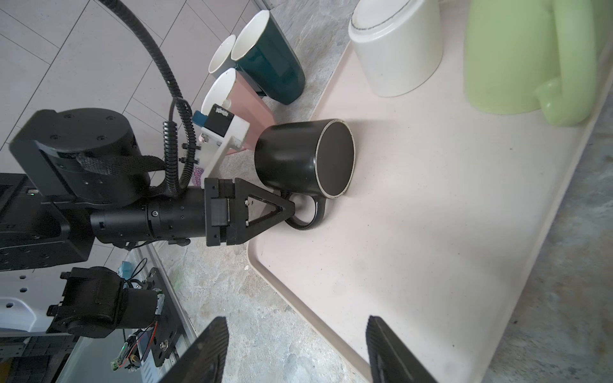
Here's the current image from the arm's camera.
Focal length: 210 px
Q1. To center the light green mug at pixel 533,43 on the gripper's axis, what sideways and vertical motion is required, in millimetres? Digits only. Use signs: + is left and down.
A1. -159, -114

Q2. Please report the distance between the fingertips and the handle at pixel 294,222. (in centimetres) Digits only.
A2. 18

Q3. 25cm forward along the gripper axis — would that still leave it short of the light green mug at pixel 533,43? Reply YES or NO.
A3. NO.

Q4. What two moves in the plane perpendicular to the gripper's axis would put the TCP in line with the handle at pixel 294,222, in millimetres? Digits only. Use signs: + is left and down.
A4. -3, 55

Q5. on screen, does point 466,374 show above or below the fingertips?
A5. Below.

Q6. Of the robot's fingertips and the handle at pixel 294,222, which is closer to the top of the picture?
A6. The handle at pixel 294,222.

